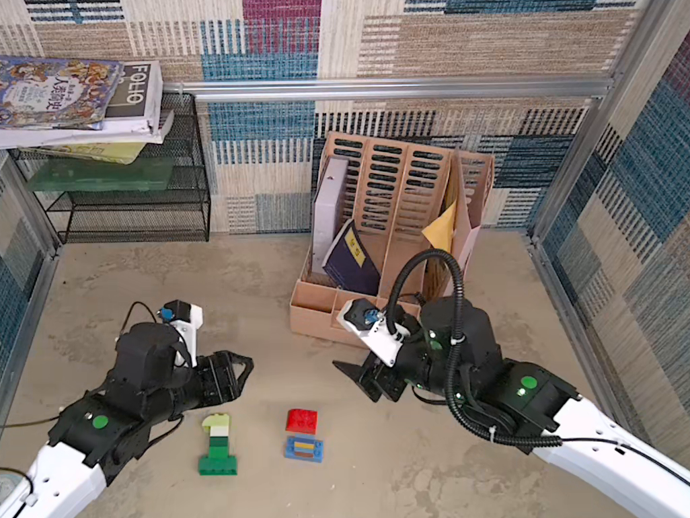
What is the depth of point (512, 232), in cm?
124.8
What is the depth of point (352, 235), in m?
1.034
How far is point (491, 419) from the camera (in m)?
0.519
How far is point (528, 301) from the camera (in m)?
1.123
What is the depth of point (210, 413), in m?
0.937
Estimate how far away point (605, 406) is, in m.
0.976
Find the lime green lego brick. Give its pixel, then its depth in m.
(211, 421), 0.909 m
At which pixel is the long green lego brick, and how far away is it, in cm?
(209, 466), 86.6 cm
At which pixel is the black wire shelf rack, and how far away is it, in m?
(91, 198), 1.169 m
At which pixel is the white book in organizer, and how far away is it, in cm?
(331, 200), 99.7 cm
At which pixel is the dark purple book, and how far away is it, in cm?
(349, 263), 104.3 cm
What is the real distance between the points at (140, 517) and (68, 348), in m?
0.380
